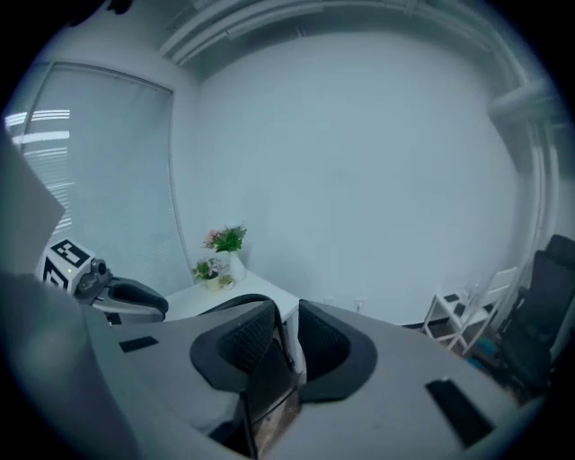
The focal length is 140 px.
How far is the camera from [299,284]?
3.540ft

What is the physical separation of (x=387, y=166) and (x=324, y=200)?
463 mm

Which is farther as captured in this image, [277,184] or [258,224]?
[258,224]

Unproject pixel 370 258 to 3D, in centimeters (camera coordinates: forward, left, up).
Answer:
(86.5, -57.6, -17.8)

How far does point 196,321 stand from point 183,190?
59.62 inches

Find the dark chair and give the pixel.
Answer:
(268, 382)

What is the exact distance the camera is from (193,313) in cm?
52.2

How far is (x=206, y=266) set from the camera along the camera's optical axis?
0.669 metres

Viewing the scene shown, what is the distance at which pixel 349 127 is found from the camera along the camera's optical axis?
68.3cm

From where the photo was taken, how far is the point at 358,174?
0.754 m

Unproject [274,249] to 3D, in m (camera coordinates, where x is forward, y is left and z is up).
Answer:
(1.062, 0.114, -0.128)

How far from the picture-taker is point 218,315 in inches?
2.99

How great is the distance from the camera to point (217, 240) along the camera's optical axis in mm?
700

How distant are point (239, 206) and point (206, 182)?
0.438 m

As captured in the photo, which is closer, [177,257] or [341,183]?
[341,183]

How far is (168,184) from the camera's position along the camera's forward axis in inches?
36.15

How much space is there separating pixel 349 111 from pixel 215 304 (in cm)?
136.2
